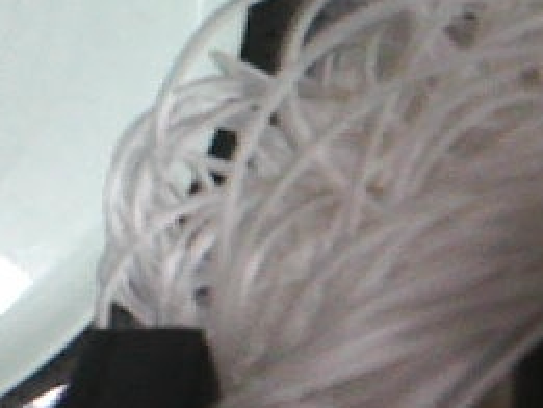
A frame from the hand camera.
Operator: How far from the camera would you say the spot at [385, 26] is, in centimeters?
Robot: The spot at [385, 26] sits about 14.8 centimeters away.
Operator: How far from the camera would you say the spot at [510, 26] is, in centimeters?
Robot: The spot at [510, 26] sits about 12.8 centimeters away.
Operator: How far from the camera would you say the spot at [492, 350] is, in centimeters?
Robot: The spot at [492, 350] sits about 10.3 centimeters away.
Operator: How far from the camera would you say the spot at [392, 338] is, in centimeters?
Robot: The spot at [392, 338] sits about 10.4 centimeters away.
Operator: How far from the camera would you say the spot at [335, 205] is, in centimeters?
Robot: The spot at [335, 205] sits about 12.0 centimeters away.
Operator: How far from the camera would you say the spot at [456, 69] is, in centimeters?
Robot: The spot at [456, 69] sits about 12.4 centimeters away.
